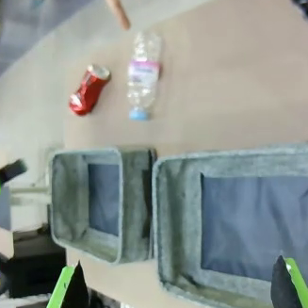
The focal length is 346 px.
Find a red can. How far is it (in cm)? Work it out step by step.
Pixel: (87, 89)
Edges: (75, 113), (103, 67)
Apparent size = sqrt((103 - 75)^2 + (113 - 67)^2) = 54 px
Actual size: about 12.9 cm
Distance = focal length * actual size / apparent size = 346 * 12.9 / 54 = 82.7 cm
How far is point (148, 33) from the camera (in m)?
0.665
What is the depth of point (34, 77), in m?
3.457
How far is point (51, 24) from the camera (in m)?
3.218
